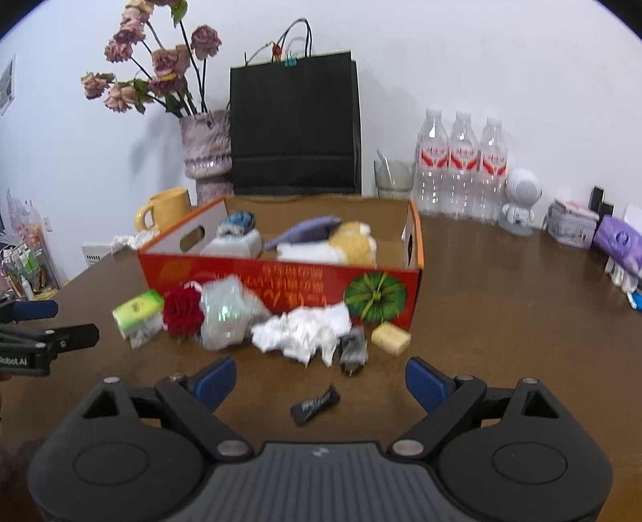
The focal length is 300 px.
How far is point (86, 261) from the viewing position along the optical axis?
3.634 ft

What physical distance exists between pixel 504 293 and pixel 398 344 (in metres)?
0.20

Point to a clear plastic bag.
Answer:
(225, 313)

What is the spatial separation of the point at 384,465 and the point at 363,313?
244mm

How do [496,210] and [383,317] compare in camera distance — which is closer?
[383,317]

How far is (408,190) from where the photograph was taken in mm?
568

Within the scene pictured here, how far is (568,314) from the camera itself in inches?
11.67

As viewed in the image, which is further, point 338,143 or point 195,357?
point 338,143

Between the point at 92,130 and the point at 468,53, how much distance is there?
1.19 m

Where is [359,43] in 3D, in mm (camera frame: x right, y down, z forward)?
(80, -518, 470)

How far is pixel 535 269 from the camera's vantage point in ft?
1.30

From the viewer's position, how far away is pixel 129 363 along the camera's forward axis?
0.26 metres

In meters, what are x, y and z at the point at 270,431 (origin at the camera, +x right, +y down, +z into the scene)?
(-0.039, 0.108, 0.207)

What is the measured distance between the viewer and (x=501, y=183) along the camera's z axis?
50.7cm

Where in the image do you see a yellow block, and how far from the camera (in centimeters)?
(390,338), 27.0 centimeters

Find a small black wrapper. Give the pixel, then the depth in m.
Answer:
(315, 406), 0.216 m

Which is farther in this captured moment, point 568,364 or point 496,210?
point 496,210

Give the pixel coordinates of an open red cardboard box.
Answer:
[281, 277]

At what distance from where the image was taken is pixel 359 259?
0.34 m

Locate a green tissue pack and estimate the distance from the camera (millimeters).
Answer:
(139, 311), 306 millimeters

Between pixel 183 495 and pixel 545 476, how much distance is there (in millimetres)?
68

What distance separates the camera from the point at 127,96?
16.68 inches
